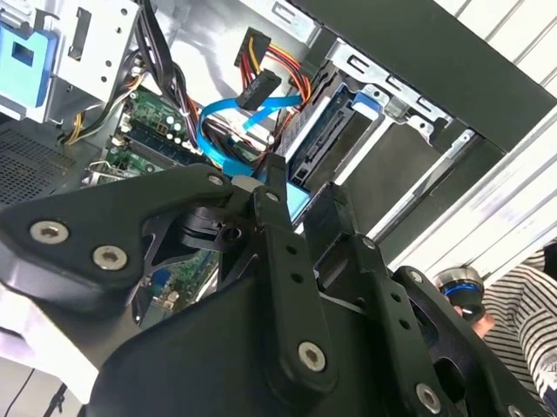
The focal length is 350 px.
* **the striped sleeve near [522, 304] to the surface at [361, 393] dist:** 0.849 m
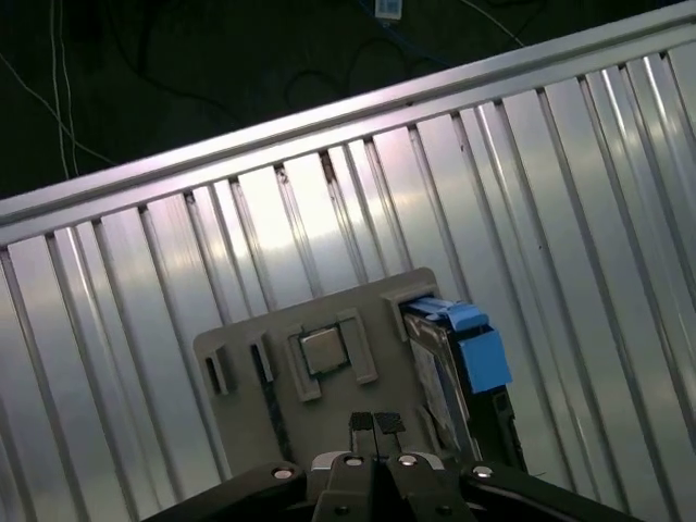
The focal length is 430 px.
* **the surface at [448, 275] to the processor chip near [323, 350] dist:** 0.124 m
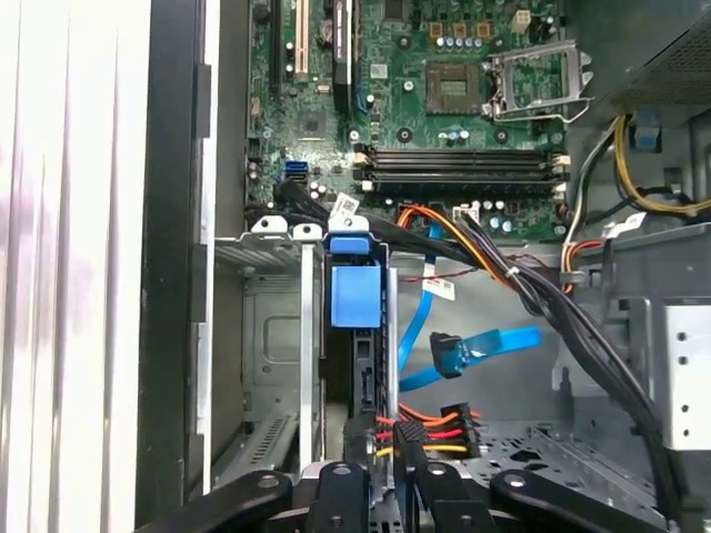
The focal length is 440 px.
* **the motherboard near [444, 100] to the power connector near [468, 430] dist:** 0.248 m
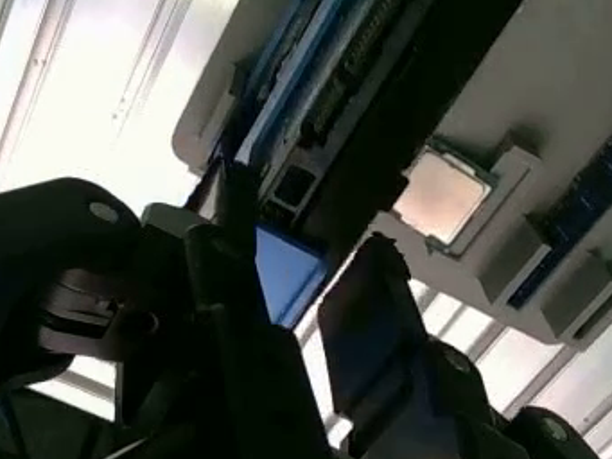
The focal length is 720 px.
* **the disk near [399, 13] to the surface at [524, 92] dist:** 0.173 m
